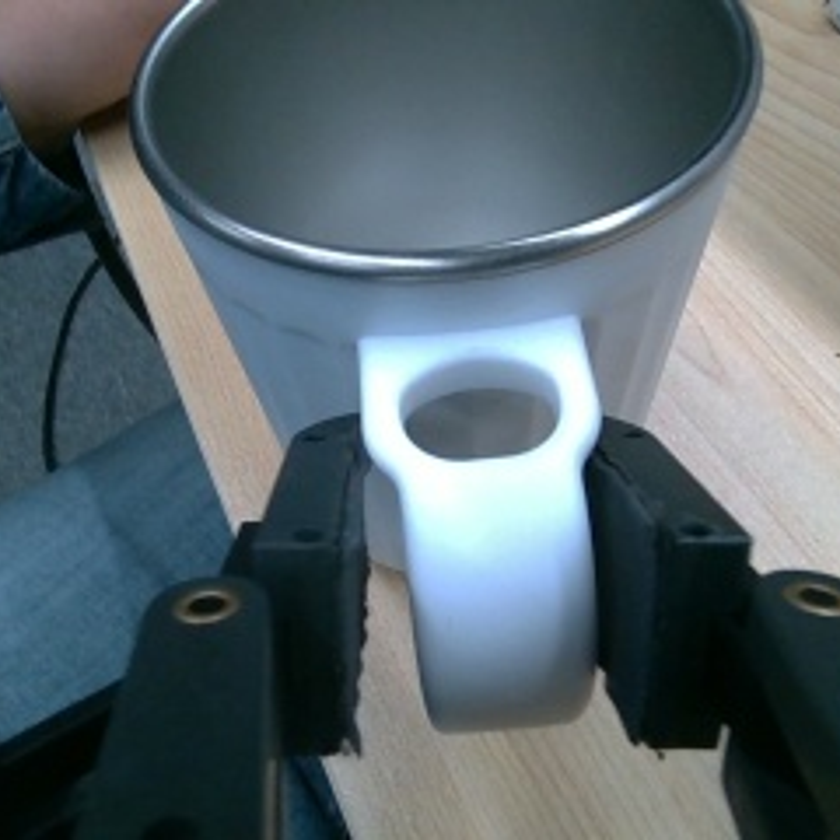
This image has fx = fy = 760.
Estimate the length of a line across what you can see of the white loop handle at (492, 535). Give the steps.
Physical span ≈ 3.9 cm
Endpoints: (473, 334), (511, 724)
Span in the image = √((511 - 473)² + (724 - 334)²) = 392 px
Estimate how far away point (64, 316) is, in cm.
110.0
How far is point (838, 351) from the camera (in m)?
0.192
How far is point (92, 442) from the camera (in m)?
0.975
